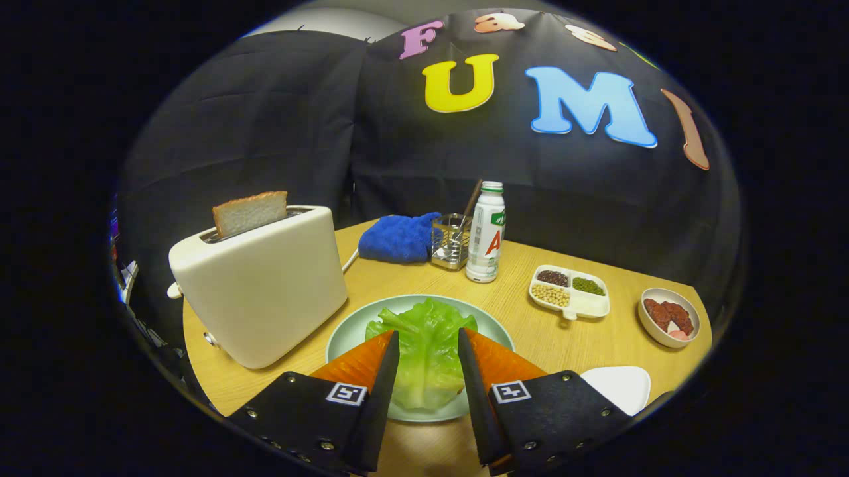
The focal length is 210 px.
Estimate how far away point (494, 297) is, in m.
0.343
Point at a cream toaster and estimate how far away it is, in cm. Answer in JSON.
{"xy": [265, 285], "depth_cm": 15.8}
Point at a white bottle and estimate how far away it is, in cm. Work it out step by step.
Position in the image: (486, 233)
Edges: (470, 230), (502, 234)
Apparent size = √((502 − 470)² + (234 − 230)²) = 32 px
Physical size ≈ 5.7 cm
Distance from the camera = focal length × physical size ÷ apparent size = 210 × 5.7 ÷ 32 = 37.4 cm
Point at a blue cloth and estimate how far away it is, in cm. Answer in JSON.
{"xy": [398, 237], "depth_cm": 45.8}
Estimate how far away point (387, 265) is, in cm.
45.2
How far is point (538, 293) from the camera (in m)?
0.318
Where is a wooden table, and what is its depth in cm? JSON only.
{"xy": [564, 338], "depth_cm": 22.0}
